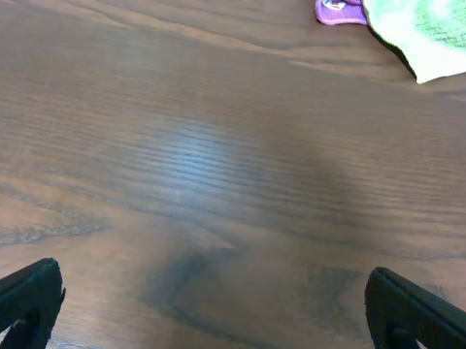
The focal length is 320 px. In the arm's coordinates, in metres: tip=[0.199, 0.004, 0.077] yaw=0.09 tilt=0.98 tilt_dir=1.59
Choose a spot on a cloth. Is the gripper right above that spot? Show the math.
Cloth: pixel (451, 34)
Going straight down, the gripper lands at: (193, 322)
Error right in the image ≈ 0.241 m
Error up in the image ≈ 0.260 m
Image right, in the arm's axes = (cos(yaw), sin(yaw)) = (cos(0.09), sin(0.09)) = (0.996, 0.090)
Image up, in the arm's axes = (-sin(yaw), cos(yaw)) = (-0.090, 0.996)
Move = error right · image right + error up · image up = 0.241 · (0.996, 0.090) + 0.260 · (-0.090, 0.996) = (0.217, 0.281) m
New position = tip + move = (0.199, 0.004) + (0.217, 0.281) = (0.416, 0.285) m
Distance to move = √(0.217² + 0.281²) = 0.355 m
Lined up (within 0.02 m)? 0.355 ≥ 0.02, so no
